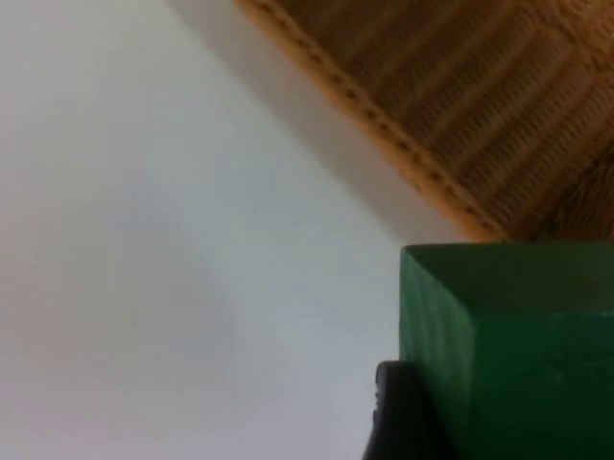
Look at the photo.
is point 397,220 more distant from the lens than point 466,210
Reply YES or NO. YES
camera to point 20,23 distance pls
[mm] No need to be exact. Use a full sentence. Point 20,23 is at a depth of 357 millimeters.
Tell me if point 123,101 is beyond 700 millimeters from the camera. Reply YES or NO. NO
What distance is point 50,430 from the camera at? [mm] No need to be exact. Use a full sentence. The range from the camera to point 50,430 is 315 millimeters.
